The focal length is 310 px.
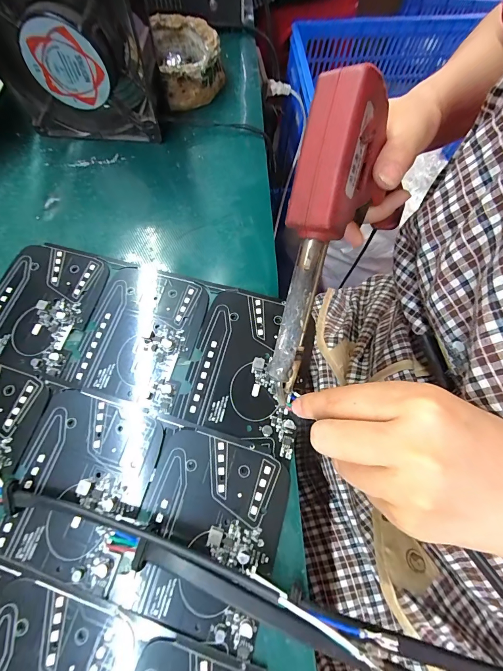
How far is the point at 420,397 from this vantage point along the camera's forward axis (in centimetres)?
13.5

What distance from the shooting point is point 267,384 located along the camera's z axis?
0.683 ft

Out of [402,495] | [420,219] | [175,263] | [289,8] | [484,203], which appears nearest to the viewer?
[402,495]

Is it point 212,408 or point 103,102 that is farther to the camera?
point 103,102

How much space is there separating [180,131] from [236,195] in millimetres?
90

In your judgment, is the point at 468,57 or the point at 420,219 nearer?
the point at 420,219

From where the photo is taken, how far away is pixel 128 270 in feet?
0.770

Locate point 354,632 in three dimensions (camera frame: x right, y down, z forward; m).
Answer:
(0.044, 0.129, 0.143)

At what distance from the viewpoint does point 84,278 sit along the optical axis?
22.9cm

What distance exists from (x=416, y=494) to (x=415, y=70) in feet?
4.765

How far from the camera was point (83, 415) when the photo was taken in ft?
0.637

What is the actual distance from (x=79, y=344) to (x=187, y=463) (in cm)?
11.0

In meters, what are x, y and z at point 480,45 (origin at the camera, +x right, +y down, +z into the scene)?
(0.184, -0.234, 0.254)

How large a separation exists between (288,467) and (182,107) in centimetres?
32.8

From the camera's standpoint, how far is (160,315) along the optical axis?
221 mm

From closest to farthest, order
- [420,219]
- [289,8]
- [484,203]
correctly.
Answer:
[484,203] → [420,219] → [289,8]

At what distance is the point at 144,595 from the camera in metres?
0.168

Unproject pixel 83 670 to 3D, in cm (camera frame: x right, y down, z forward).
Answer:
(-8.4, 16.5, 15.6)

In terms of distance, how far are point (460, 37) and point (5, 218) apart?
145.8 cm

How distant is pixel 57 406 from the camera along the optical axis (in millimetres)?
195

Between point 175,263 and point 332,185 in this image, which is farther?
point 175,263

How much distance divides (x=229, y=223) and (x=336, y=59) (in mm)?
1182

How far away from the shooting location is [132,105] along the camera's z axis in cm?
28.9
